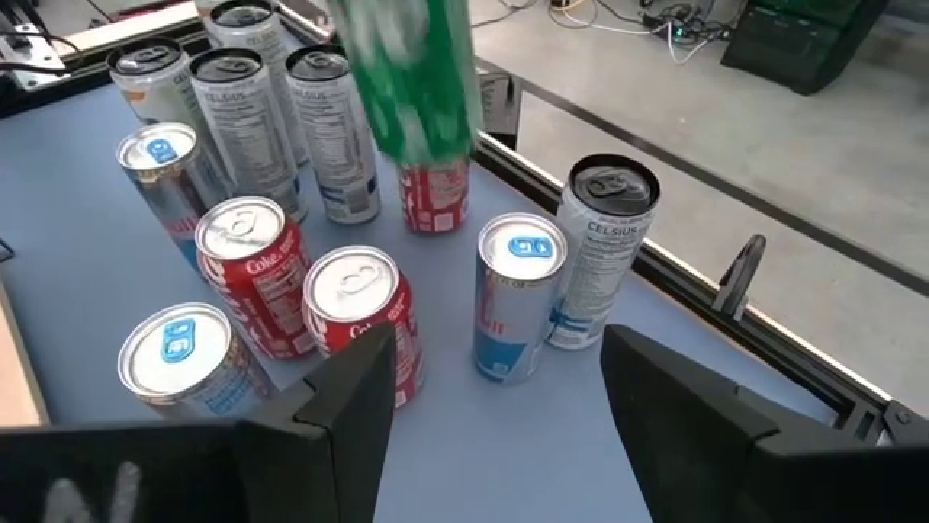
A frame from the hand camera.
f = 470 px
Query: Moving right, would the gripper be retreating from the red cola can at (433, 183)?
a) No
b) Yes
Result: b)
Query: Hey, is the silver can at (611, 193) off to the right of your fingertips?
a) Yes
b) No
Result: a)
Query: Does 50 cm of forward motion overshoot the red cola can at (433, 183), in terms of where the gripper's fingertips end up?
a) Yes
b) No
Result: a)
Query: Tell me whether the silver can at (611, 193) has to head closer to the camera or farther from the camera to reach the red cola can at (433, 183).
a) closer
b) farther
Result: b)
